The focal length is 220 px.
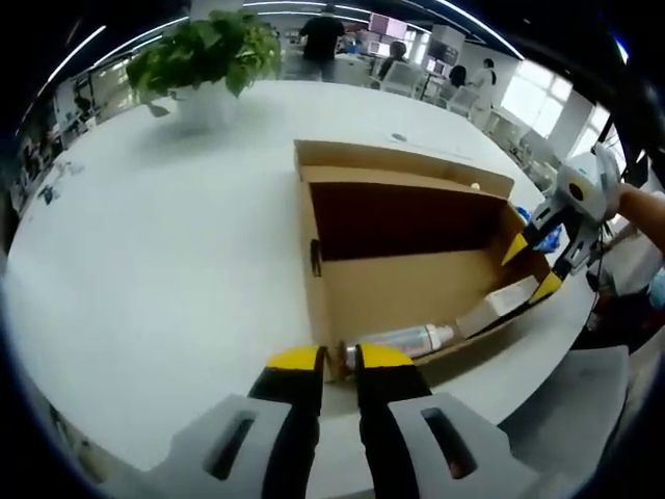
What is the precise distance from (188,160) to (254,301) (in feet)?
1.03

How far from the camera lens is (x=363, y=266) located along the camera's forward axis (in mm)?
244

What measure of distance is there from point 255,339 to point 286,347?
3.0 cm

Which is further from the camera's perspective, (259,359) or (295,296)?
(295,296)

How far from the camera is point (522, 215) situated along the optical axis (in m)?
0.35

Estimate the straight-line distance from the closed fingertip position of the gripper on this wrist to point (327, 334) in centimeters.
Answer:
1.3

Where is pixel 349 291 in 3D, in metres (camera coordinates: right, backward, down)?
(0.010, -0.223, 0.045)

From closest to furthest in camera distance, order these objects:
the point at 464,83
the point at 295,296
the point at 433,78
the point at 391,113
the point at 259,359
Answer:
the point at 259,359 → the point at 295,296 → the point at 391,113 → the point at 464,83 → the point at 433,78

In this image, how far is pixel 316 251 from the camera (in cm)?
14.8

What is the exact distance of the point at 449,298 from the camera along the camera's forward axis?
237 mm

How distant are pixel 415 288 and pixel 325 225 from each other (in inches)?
4.86

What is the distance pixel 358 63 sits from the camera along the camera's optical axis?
2082mm

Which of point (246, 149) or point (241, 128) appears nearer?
point (246, 149)

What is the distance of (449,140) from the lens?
58.8cm

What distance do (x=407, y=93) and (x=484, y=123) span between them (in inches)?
81.05

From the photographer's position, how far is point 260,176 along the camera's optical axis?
31.1 cm

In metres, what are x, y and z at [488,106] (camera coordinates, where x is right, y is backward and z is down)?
(2.495, -2.475, -2.368)

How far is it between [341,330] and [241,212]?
0.622 ft

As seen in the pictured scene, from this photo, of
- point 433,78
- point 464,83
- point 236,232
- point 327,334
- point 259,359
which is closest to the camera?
point 327,334

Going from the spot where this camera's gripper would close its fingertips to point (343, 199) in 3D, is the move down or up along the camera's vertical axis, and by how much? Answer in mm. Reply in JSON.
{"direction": "up", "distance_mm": 95}

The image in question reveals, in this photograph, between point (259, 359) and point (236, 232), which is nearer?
point (259, 359)

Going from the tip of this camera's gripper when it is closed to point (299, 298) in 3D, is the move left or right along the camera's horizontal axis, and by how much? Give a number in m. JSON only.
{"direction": "left", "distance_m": 0.037}

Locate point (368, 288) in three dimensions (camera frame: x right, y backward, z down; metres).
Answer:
(0.030, -0.229, 0.043)

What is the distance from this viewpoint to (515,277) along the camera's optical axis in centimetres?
24.2

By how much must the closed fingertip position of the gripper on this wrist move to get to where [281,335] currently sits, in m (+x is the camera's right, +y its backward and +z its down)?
(-0.052, -0.062, 0.030)

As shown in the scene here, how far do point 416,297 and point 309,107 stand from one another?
0.57m

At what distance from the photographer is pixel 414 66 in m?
1.74
